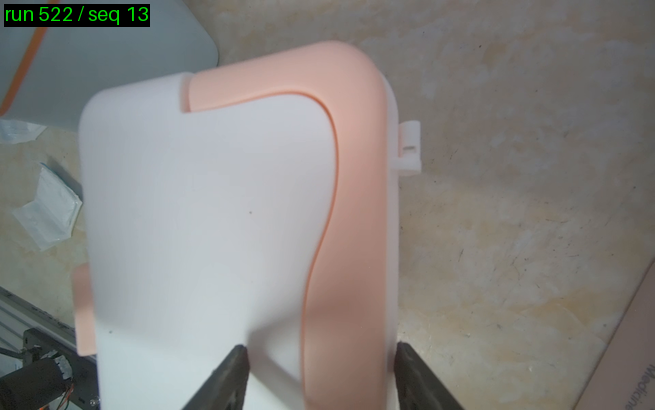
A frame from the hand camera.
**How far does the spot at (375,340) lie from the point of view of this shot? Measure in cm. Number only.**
7.2

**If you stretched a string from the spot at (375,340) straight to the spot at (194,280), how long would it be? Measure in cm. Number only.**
7.0

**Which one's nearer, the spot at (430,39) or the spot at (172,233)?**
spot at (172,233)

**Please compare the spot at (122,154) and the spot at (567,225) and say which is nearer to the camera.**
spot at (122,154)

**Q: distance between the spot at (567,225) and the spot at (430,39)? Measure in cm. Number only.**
17.0

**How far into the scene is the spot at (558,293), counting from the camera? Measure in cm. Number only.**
17.8

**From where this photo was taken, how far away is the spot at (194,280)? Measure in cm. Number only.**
9.0

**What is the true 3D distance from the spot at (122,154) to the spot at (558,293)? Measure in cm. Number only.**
29.1

